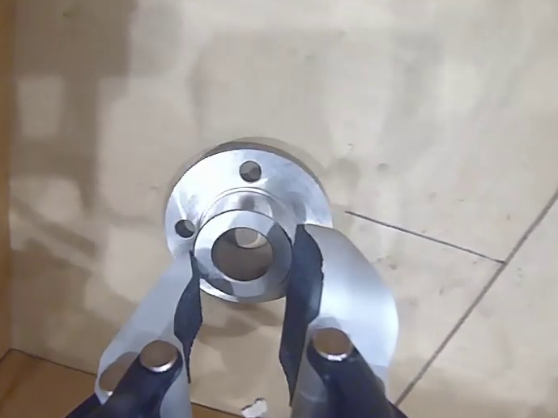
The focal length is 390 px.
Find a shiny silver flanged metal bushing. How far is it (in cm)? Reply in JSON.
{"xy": [237, 205], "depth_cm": 12.7}
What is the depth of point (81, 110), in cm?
12.5
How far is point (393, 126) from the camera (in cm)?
11.8
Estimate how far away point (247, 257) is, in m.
0.129
